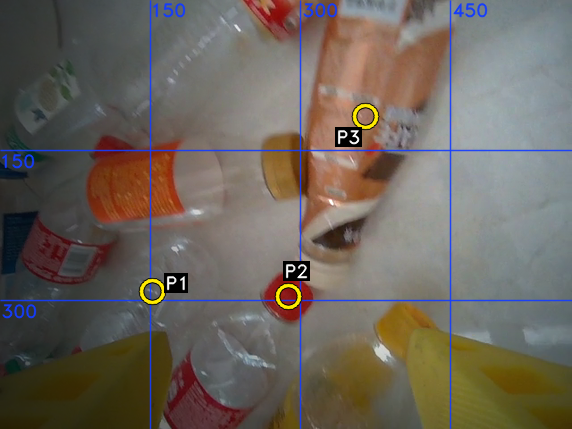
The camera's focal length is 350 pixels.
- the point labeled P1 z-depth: 30.0 cm
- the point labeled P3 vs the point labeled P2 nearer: the point labeled P3
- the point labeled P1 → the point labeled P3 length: 23.2 cm
